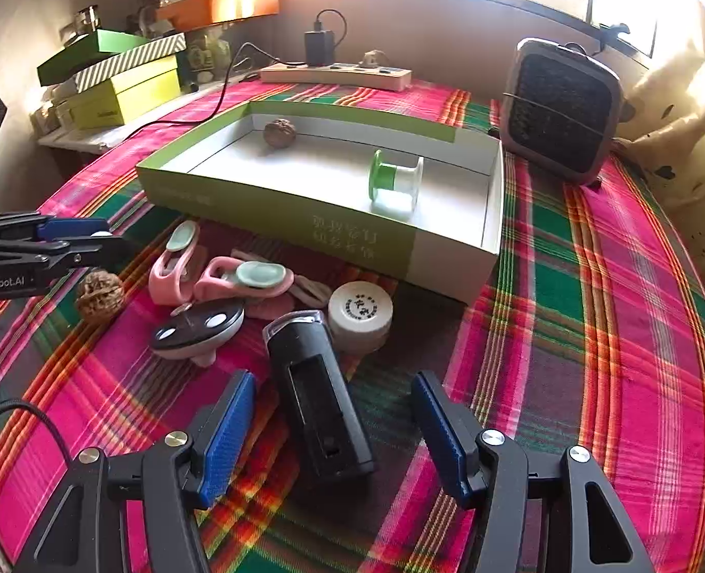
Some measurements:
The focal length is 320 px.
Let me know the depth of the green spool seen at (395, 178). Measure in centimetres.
roughly 18.0 cm
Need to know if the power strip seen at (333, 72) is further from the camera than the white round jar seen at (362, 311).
yes
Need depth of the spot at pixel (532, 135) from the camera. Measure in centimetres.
roughly 24.3 cm
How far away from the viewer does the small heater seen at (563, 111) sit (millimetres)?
roughly 207 mm
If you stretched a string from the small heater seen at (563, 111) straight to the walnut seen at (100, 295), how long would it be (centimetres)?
roughly 37.3 cm
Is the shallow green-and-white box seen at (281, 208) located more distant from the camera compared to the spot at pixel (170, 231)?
no
